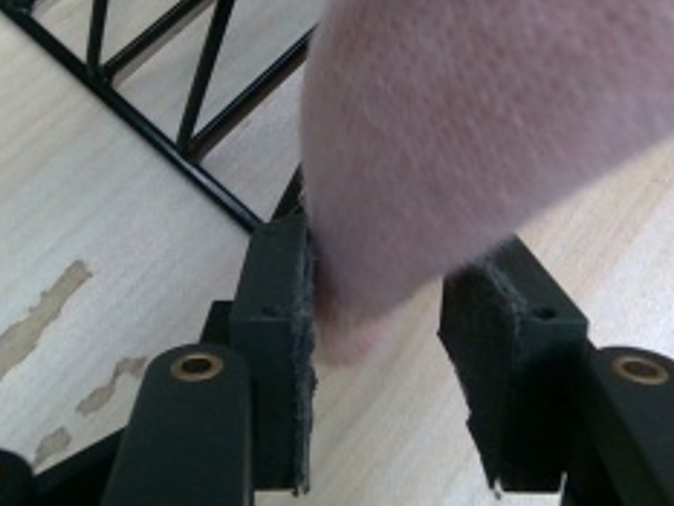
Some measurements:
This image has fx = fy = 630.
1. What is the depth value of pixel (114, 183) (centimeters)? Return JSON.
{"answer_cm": 15.7}
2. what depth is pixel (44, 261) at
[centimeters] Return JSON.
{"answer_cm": 15.1}
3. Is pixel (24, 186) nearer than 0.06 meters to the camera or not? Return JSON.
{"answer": false}
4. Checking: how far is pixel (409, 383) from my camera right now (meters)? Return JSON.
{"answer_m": 0.154}
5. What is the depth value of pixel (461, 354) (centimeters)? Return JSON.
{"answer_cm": 9.7}
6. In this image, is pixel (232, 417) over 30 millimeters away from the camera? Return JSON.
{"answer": true}
